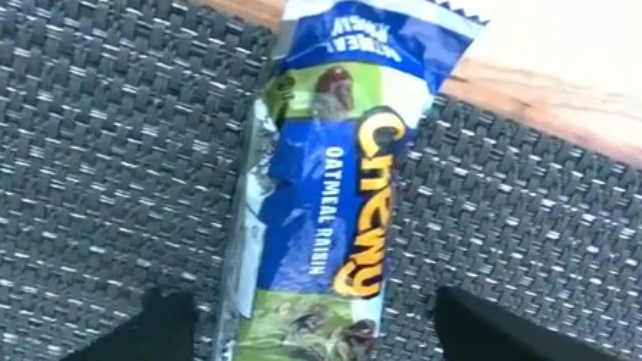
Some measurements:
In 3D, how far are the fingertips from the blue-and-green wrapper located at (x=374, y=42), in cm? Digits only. 6.2
